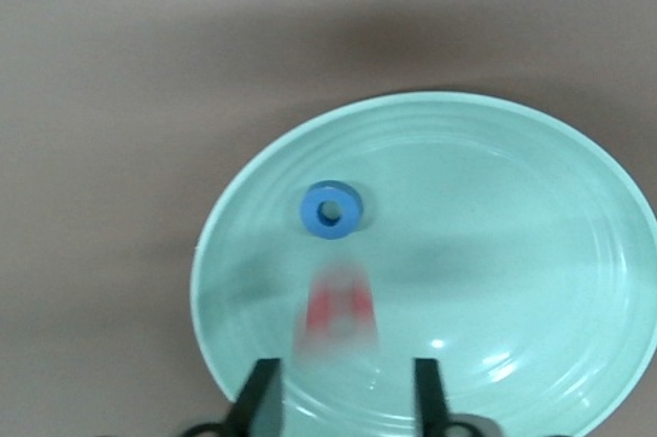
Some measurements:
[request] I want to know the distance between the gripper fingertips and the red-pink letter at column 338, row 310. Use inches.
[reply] 3.5 in
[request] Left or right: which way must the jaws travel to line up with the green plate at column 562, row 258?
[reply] right
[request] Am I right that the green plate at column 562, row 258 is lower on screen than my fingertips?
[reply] no
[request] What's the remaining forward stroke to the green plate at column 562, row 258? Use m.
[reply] 0.079 m
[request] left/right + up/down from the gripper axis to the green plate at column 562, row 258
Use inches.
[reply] 3.6 in right, 0.8 in up
